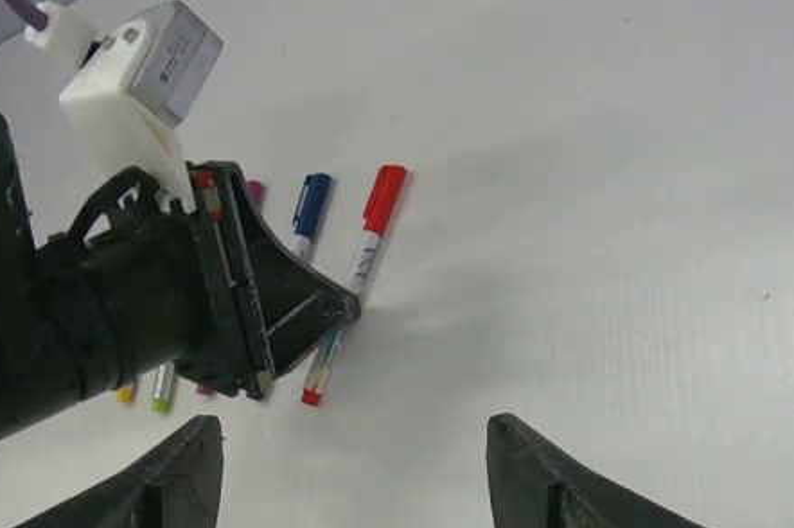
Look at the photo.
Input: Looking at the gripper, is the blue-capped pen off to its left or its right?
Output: left
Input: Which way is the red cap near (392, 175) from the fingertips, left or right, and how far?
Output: right: 2.0 cm
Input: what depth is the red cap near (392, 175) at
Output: 39.2 cm
